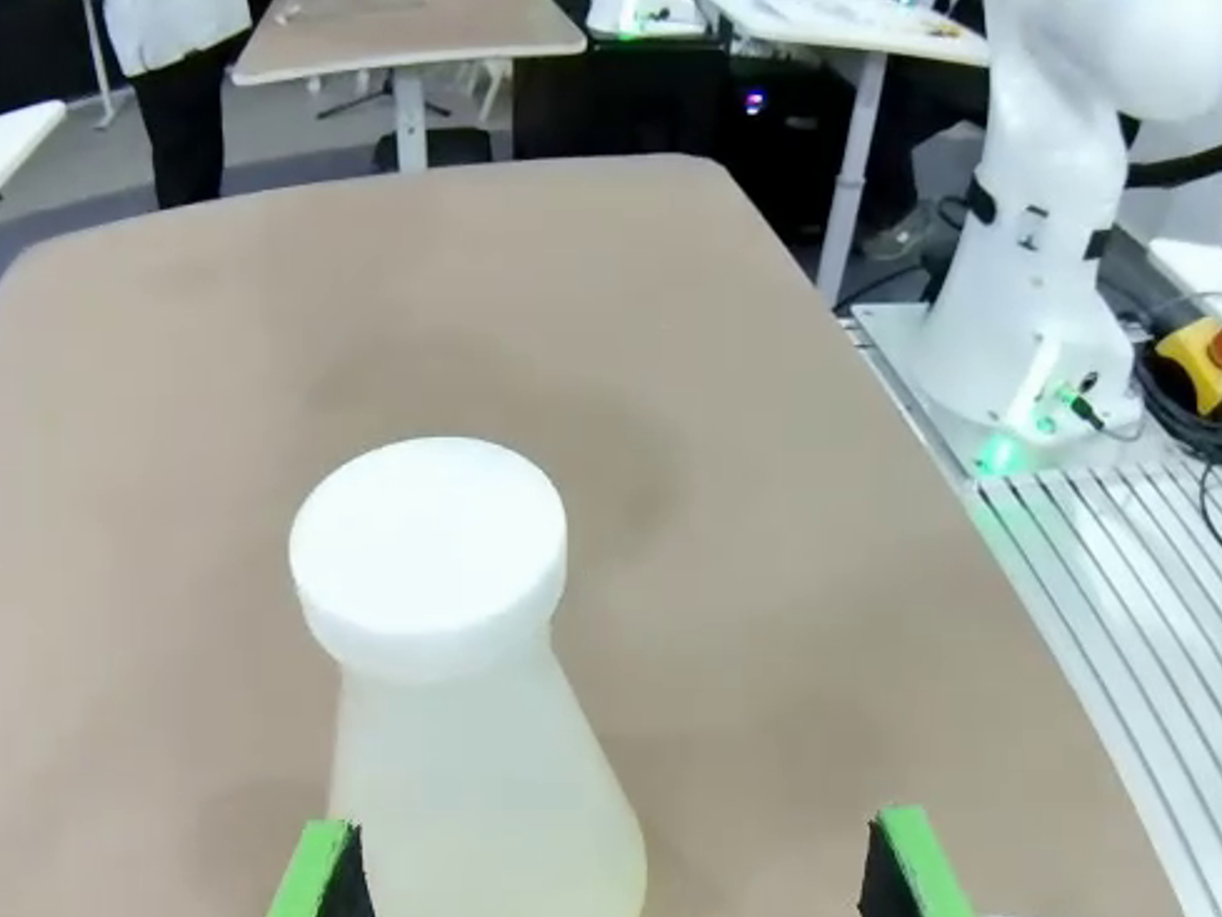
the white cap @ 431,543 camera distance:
161 millimeters
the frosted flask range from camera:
198 millimeters
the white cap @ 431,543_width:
50 millimeters
